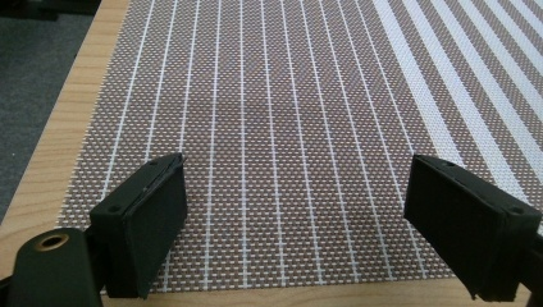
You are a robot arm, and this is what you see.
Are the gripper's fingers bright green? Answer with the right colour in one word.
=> Black
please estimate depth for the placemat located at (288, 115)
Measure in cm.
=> 12.8 cm from the camera.
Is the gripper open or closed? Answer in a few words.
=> The gripper is open.
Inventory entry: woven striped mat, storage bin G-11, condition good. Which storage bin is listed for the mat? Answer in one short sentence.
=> The mat is listed in storage bin G-11.
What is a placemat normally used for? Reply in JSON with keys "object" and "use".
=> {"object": "placemat", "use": "protecting a table under dishes"}
